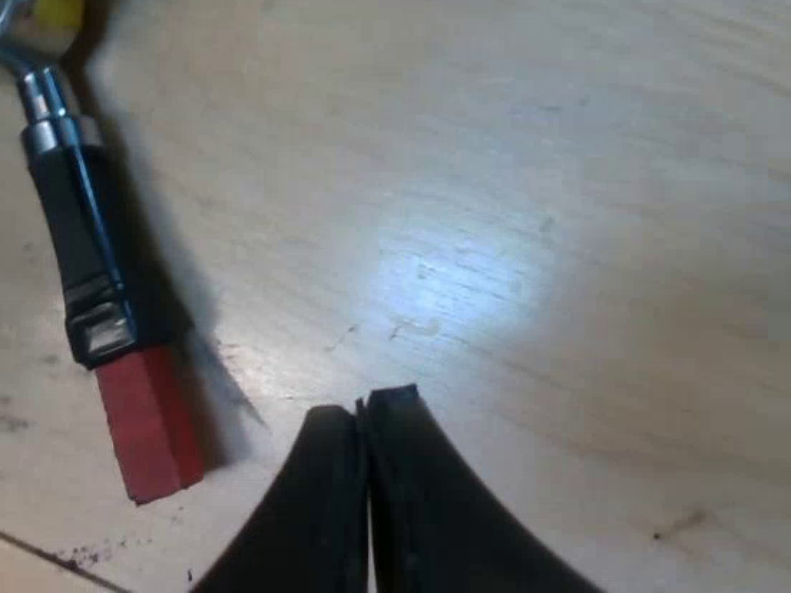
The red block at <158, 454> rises 2.4 cm from the table.
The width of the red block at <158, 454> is 2.4 cm.
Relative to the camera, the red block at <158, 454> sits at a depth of 27.6 cm.
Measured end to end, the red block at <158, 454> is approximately 4.6 cm.
